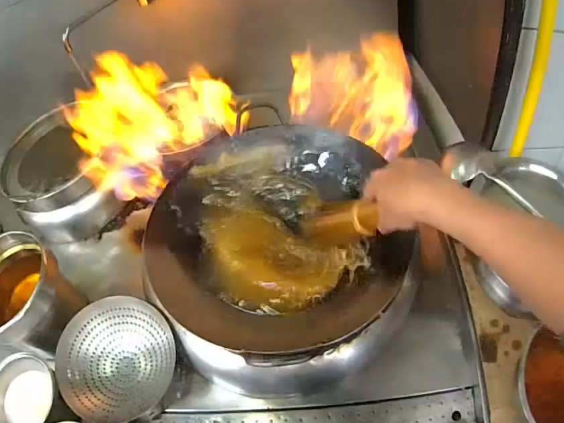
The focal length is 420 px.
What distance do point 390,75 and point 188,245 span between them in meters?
0.49

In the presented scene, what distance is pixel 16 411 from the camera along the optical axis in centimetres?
59.8

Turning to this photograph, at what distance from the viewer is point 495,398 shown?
0.57m

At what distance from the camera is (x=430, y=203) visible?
1.343 feet

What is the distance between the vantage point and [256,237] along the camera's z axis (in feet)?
2.44

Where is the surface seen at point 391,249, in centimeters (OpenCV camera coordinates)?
(17.5, 5.6, 64.2)

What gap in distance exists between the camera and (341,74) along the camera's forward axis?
2.564 ft

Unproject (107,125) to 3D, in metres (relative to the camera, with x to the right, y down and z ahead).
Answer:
(-0.337, -0.178, 0.758)

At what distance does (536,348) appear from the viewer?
0.53 m

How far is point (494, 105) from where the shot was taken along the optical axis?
2.346ft

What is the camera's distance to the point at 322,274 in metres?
0.68

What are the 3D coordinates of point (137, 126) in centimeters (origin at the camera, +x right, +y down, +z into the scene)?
(-26.8, -16.8, 74.9)

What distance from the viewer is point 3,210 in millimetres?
1081
